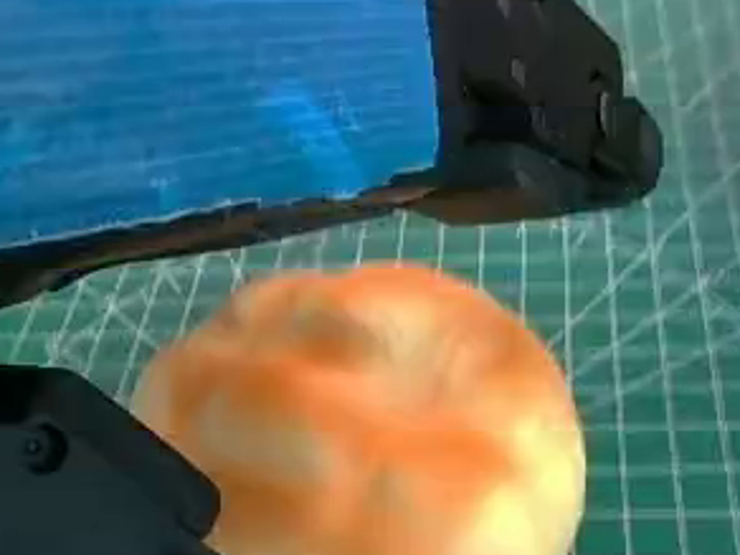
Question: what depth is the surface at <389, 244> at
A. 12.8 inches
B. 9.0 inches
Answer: B

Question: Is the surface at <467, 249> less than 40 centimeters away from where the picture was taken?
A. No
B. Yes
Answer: B

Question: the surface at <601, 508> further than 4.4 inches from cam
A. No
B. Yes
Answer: B

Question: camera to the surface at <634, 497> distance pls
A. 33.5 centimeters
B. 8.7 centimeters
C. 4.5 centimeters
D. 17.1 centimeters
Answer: D

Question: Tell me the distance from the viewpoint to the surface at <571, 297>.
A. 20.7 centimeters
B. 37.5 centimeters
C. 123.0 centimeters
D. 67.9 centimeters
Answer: A

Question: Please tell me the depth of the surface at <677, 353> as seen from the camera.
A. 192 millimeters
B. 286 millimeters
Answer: A

